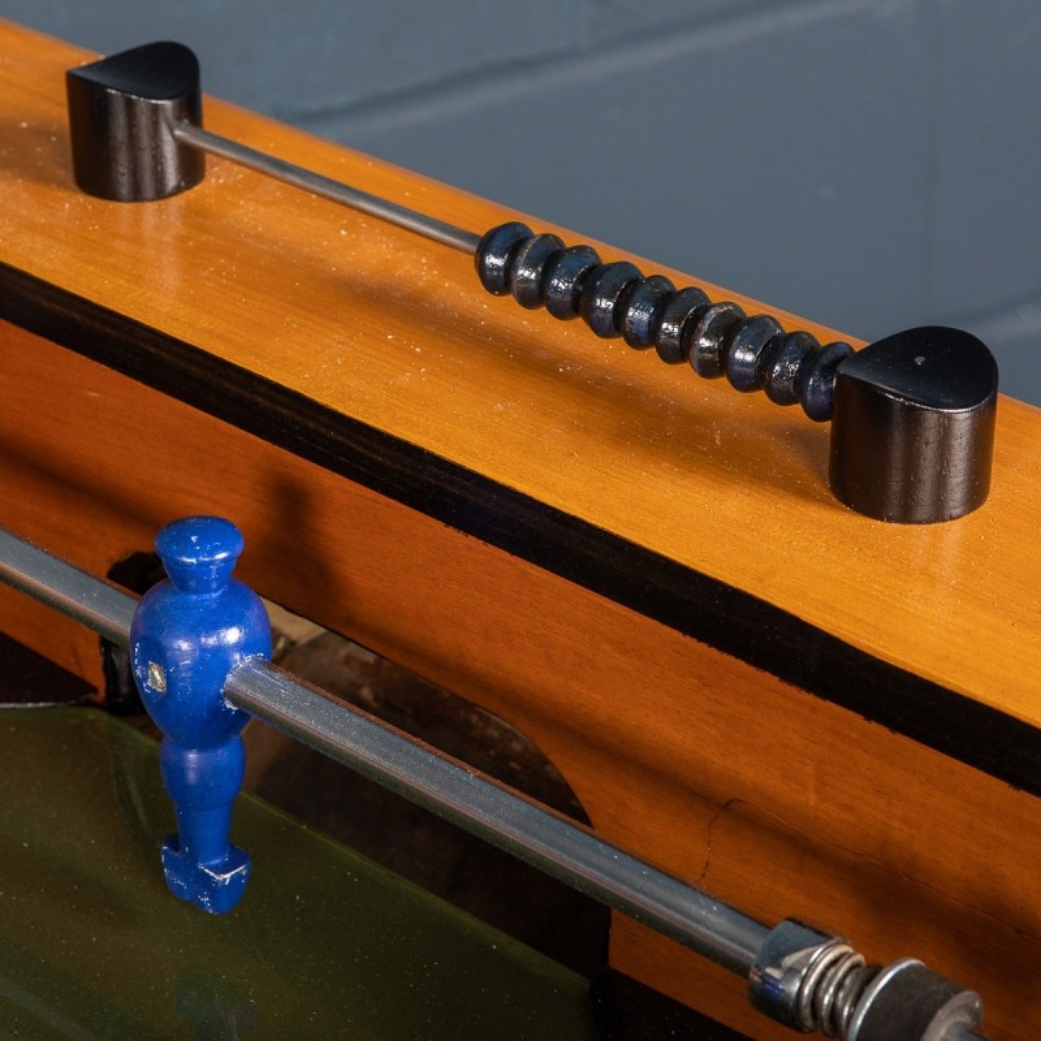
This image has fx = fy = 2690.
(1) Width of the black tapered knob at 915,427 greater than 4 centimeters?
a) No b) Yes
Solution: b) Yes
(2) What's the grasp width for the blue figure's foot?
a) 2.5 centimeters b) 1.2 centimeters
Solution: a) 2.5 centimeters
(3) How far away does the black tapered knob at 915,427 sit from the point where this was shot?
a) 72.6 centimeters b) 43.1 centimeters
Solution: a) 72.6 centimeters
